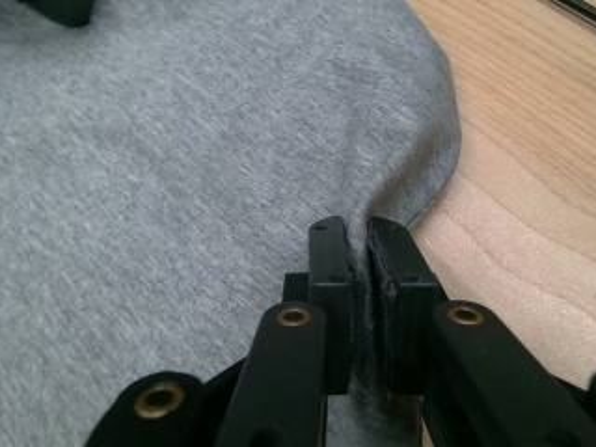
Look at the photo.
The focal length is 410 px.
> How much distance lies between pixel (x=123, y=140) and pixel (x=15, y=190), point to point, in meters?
0.035 meters
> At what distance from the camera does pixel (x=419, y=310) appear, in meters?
0.072 meters
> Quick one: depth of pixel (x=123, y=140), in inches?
4.8 inches
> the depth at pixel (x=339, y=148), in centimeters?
10.4 centimeters
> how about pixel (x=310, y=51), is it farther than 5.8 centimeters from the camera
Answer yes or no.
yes
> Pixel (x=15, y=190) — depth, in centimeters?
12.2 centimeters
